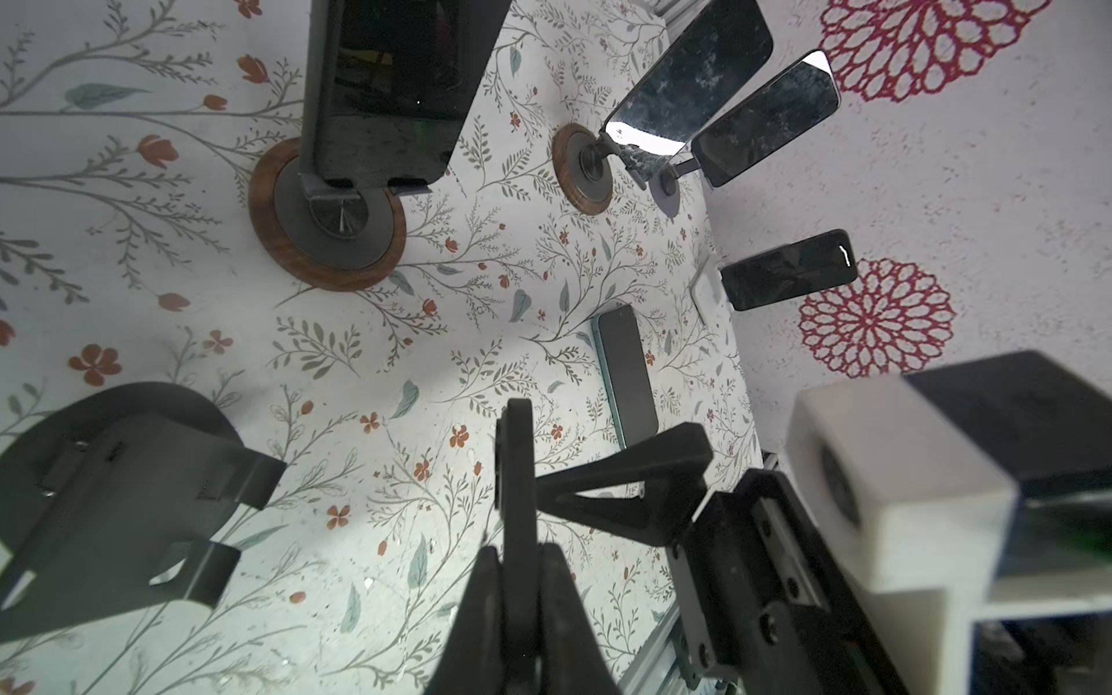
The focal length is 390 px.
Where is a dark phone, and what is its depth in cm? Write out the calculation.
Location: (808, 266)
Endpoints: (781, 246), (796, 296)
Apparent size = sqrt((796 - 781)^2 + (296 - 246)^2) = 52 px
Real size: about 6.6 cm
Distance = focal length * real size / apparent size = 390 * 6.6 / 52 = 49.5 cm
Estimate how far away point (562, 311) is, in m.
0.385
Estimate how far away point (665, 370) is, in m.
0.497
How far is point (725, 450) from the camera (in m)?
0.583
